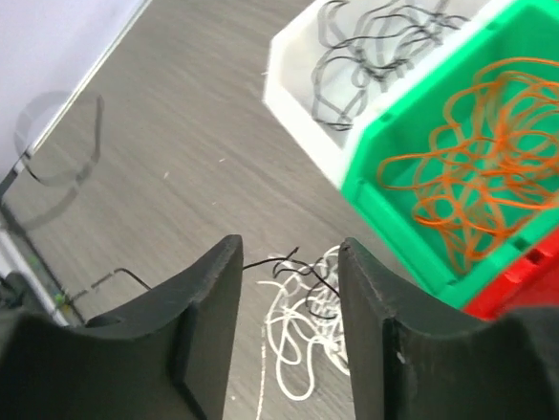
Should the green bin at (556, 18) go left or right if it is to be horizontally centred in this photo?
left

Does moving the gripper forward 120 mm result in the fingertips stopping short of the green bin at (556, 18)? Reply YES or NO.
YES

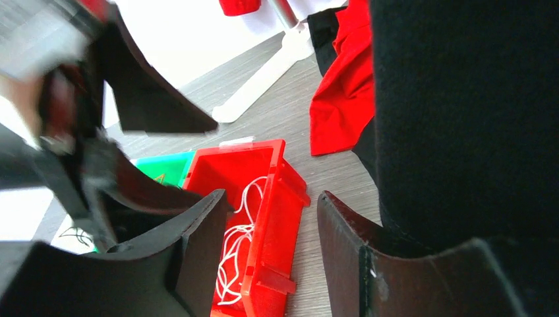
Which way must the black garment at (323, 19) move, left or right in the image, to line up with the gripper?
left

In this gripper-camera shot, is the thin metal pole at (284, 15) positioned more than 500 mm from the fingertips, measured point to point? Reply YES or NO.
NO

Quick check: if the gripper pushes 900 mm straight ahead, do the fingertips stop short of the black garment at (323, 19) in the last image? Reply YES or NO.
NO

